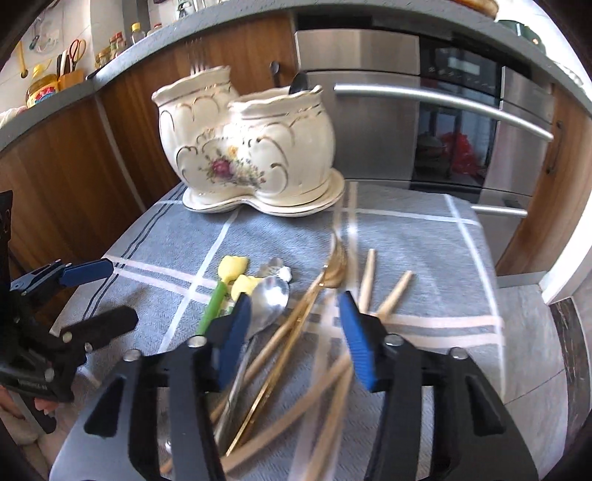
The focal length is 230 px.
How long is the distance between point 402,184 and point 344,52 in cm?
27.5

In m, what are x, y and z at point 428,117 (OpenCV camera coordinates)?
(0.240, -0.221, 0.306)

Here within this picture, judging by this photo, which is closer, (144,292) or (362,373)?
(362,373)

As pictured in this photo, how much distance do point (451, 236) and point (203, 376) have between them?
0.722 feet

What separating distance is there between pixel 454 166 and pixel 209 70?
1.489ft

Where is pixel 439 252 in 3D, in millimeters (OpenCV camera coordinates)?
(126, 8, 167)

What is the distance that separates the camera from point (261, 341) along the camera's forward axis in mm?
138

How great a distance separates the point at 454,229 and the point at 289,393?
204 mm

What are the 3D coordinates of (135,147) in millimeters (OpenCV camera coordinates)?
(-379, -228, 415)

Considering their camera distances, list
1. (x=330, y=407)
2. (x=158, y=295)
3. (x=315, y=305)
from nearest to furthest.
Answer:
(x=330, y=407) → (x=315, y=305) → (x=158, y=295)

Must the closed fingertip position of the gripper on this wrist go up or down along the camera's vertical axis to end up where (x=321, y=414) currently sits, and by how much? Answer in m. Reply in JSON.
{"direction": "down", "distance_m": 0.059}

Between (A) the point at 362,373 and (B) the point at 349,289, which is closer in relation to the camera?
(A) the point at 362,373

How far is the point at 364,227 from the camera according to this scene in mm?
203

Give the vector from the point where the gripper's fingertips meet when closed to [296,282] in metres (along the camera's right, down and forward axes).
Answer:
(0.001, -0.007, 0.042)

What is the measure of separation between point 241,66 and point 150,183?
0.37 metres

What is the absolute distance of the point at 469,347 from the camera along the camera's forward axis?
0.10 m

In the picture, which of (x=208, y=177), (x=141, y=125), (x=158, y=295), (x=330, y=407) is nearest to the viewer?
(x=330, y=407)

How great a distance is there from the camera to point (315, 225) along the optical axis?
0.702 feet

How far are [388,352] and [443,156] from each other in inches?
17.10

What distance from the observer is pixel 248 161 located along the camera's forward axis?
0.17 metres

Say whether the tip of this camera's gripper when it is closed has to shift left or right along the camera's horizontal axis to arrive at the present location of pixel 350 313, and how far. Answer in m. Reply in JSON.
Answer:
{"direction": "right", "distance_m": 0.025}

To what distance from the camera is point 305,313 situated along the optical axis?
0.485 feet

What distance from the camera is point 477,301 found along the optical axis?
126mm

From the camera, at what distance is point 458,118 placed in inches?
11.32

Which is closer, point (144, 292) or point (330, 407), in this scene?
point (330, 407)

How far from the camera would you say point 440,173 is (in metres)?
0.38

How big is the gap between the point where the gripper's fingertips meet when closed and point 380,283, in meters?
0.07
